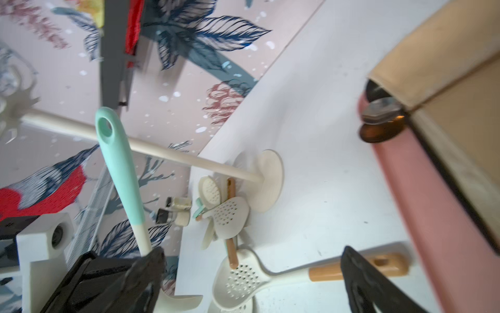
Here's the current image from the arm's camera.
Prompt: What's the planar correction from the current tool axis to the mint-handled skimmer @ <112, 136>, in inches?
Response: It's 4.4 inches to the left and 1.5 inches up.

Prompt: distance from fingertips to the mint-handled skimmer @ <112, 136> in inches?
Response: I estimate 5.4 inches.

